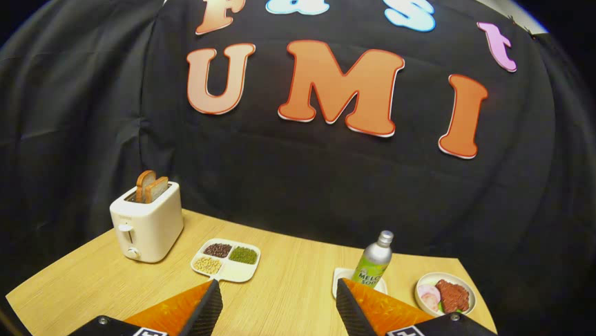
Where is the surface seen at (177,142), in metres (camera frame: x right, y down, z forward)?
(-0.499, -0.136, 0.847)

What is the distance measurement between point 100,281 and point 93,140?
73.1 cm

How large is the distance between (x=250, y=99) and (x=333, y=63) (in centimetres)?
30.5

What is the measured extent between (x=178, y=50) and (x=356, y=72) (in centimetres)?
71.1

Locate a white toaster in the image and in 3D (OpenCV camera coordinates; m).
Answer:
[147,223], at (-0.335, 0.135, 0.410)

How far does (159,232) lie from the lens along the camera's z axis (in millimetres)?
452

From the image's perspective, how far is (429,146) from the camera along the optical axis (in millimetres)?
625

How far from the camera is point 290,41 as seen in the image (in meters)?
0.636

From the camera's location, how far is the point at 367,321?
80 mm

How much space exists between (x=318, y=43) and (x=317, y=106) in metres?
0.242

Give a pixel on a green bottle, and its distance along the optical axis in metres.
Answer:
[373,263], 0.392 metres

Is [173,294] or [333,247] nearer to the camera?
[173,294]

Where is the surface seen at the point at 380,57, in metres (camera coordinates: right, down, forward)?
(0.258, -0.393, 0.586)

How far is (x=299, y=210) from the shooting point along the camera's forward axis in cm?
78.8

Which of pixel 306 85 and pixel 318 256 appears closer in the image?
pixel 318 256

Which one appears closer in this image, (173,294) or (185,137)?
(173,294)

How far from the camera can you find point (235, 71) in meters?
0.707

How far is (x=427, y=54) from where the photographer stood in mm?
546

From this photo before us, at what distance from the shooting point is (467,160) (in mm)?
599
